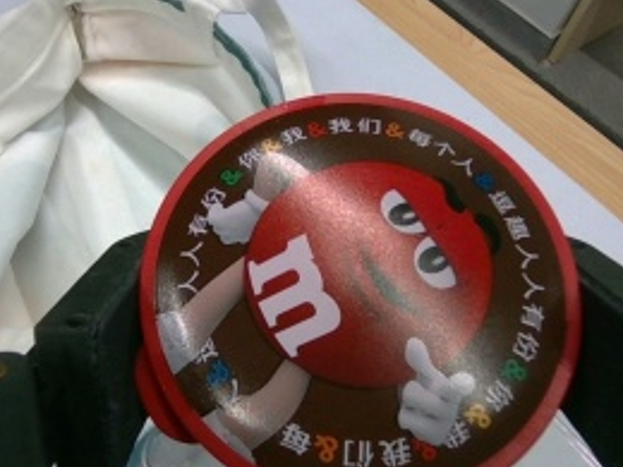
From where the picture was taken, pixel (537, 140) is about 18 inches away.
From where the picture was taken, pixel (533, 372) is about 3 inches away.
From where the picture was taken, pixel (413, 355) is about 3 inches away.
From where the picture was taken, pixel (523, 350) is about 3 inches away.
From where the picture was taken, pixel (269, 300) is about 3 inches away.
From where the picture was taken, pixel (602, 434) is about 3 inches away.
